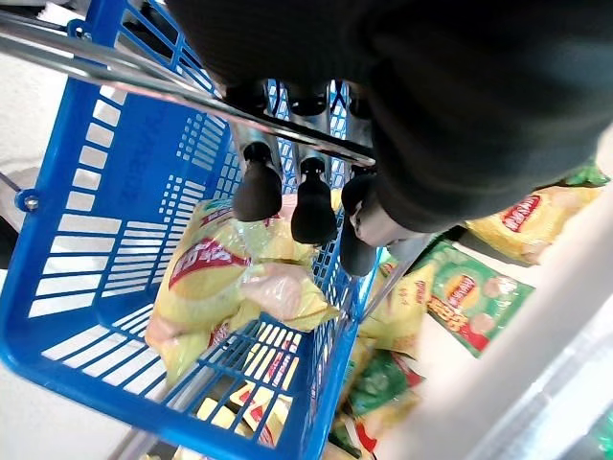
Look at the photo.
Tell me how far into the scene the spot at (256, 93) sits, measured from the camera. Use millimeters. 93 millimeters
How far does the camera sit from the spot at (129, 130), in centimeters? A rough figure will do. 27 centimeters
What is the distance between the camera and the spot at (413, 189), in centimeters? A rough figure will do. 7 centimeters
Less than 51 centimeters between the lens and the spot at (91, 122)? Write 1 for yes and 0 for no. 1
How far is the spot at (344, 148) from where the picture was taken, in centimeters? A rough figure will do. 11 centimeters
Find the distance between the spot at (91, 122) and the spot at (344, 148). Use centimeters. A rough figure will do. 23 centimeters
